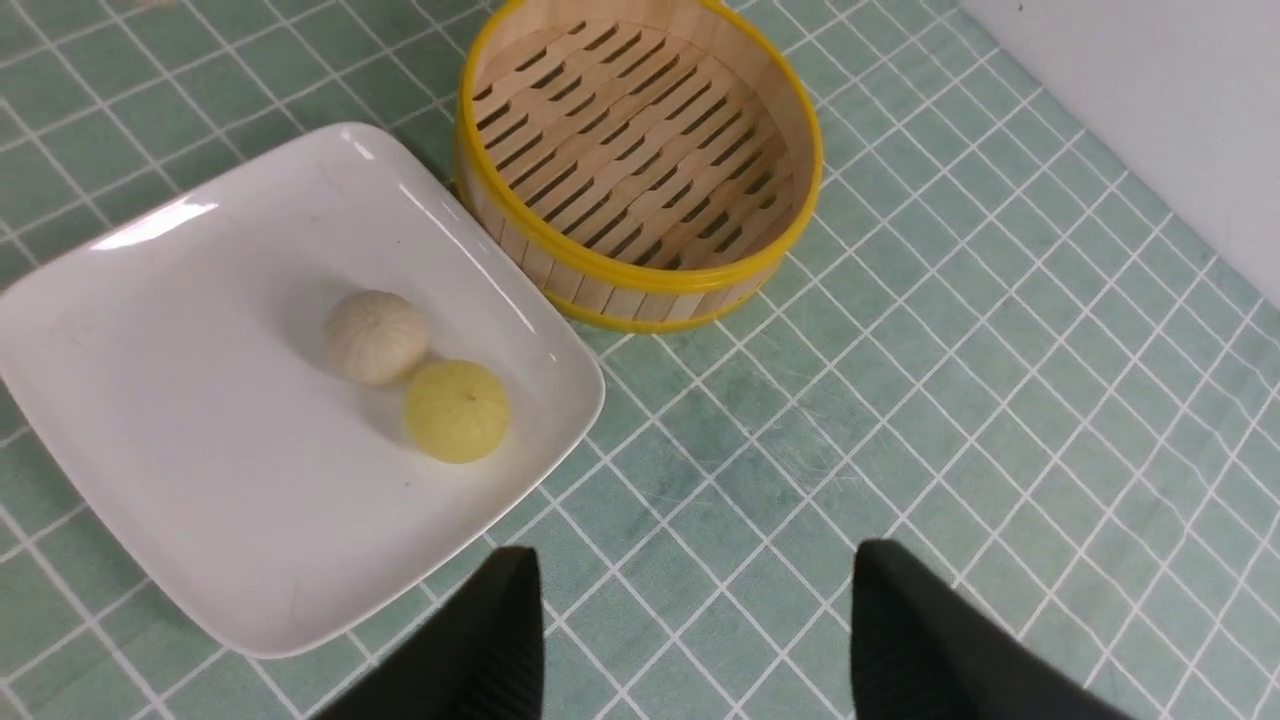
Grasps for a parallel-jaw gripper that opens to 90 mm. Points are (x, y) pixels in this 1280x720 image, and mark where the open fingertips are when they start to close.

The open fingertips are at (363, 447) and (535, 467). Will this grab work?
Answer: No

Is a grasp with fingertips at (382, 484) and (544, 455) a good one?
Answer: No

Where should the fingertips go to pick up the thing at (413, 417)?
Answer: [[383, 406], [524, 433]]

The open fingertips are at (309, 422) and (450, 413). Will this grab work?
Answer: No

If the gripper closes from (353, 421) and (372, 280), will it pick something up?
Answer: Yes

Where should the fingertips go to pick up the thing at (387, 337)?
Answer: [[306, 344], [442, 346]]

